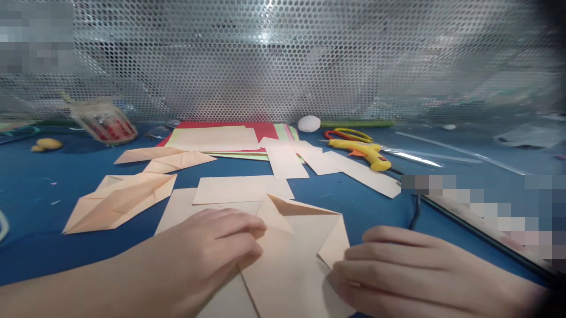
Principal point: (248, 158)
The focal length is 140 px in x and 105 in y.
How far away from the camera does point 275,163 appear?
28.1cm

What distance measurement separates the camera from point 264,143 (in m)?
0.344

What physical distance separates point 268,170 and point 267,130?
0.203 m

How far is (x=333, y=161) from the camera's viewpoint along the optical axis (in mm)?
288

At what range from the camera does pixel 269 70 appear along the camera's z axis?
430 millimetres

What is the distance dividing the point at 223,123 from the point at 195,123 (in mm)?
87

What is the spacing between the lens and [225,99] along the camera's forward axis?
498 mm

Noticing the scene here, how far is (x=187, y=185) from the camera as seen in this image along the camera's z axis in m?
0.232

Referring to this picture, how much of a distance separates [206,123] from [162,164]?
0.843 ft

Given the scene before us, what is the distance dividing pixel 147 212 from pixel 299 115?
0.566 metres

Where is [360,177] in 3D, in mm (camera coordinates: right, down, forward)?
(200, 45, 252)

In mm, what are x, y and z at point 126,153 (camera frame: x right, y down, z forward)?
(-227, -12, 262)

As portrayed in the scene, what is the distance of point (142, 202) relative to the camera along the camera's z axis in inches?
7.92

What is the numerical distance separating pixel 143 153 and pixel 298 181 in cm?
29.5

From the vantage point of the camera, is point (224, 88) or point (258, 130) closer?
point (258, 130)

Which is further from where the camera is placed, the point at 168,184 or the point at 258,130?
the point at 258,130

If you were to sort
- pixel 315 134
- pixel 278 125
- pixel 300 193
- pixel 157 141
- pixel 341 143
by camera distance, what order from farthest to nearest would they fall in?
pixel 278 125 > pixel 315 134 > pixel 157 141 > pixel 341 143 > pixel 300 193

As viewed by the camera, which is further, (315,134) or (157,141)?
(315,134)

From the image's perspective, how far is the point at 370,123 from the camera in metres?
0.438

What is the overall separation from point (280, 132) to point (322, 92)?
26.4cm

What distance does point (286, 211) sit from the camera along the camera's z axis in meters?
0.187

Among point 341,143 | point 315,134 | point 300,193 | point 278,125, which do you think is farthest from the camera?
point 278,125

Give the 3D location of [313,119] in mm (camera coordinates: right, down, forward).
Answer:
(176, -142, 386)
